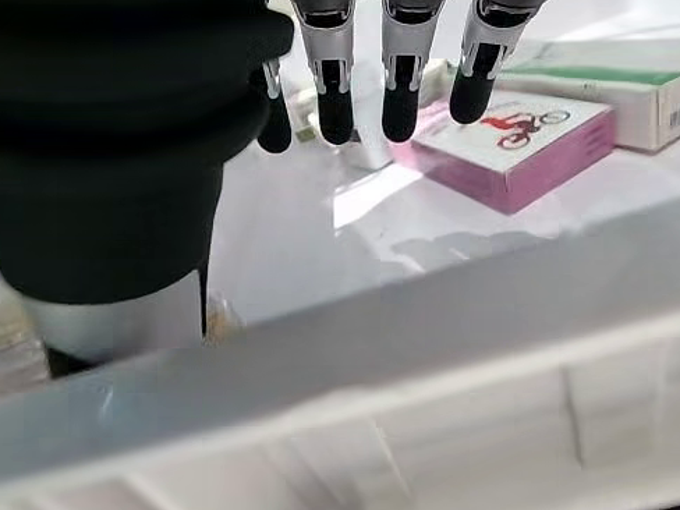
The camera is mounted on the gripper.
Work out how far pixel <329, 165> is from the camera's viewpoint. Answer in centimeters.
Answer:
34cm
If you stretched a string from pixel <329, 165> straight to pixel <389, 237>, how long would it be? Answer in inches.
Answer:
5in
